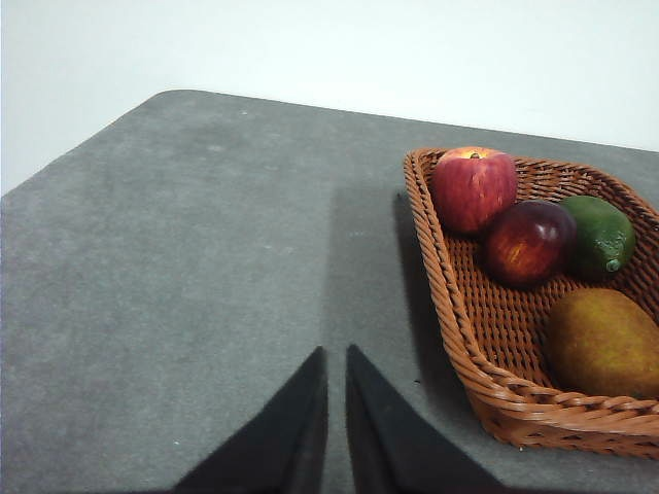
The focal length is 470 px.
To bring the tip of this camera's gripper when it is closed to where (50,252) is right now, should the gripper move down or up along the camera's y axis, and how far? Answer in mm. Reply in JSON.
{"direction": "up", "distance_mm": 26}

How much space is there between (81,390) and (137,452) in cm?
5.1

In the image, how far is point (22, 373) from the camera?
0.247 meters

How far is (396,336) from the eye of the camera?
30.5cm

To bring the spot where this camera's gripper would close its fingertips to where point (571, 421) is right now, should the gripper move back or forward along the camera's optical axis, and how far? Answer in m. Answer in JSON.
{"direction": "forward", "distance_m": 0.073}

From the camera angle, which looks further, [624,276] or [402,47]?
[402,47]

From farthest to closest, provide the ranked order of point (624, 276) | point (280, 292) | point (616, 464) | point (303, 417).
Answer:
1. point (624, 276)
2. point (280, 292)
3. point (616, 464)
4. point (303, 417)

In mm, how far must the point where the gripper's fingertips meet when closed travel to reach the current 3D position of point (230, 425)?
138

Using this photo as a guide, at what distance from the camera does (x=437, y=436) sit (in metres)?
0.080

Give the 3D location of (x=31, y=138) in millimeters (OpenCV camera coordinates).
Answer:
(-483, -173, 742)

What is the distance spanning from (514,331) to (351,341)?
0.355 feet

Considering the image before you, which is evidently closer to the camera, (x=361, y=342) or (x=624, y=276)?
(x=361, y=342)

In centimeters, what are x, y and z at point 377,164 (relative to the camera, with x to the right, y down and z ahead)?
(4.7, -9.8, 54.9)

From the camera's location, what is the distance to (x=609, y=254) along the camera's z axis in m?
0.339

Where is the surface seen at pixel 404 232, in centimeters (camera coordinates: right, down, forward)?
(6.1, -1.4, 42.2)

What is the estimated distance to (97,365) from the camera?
10.09 inches

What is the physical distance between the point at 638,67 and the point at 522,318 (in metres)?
0.547

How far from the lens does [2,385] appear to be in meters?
0.239

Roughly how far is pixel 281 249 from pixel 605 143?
0.604 metres

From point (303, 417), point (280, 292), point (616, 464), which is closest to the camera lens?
point (303, 417)

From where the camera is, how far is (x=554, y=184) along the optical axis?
44.2cm

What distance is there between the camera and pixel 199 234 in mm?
379

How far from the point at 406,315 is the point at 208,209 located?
20.2 centimetres

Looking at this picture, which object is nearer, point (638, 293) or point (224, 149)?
point (638, 293)

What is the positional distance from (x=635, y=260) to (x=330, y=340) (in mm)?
244

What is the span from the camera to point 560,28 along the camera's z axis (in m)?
0.637

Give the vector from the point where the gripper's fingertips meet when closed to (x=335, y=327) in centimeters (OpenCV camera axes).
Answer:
(-0.2, 2.3, 18.1)
